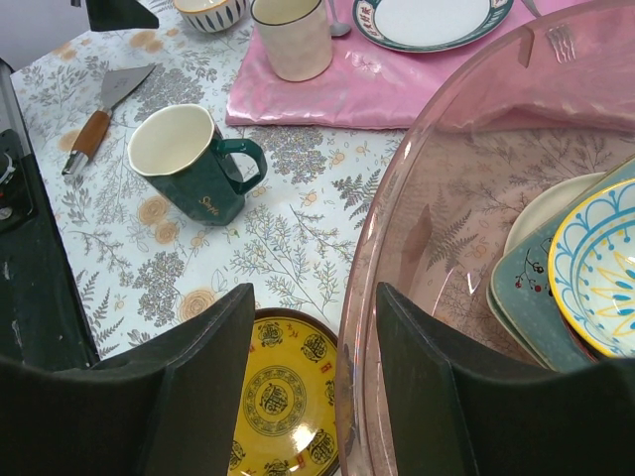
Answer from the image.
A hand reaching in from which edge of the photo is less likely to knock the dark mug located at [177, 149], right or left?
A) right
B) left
A
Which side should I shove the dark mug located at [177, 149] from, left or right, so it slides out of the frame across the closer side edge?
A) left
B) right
B
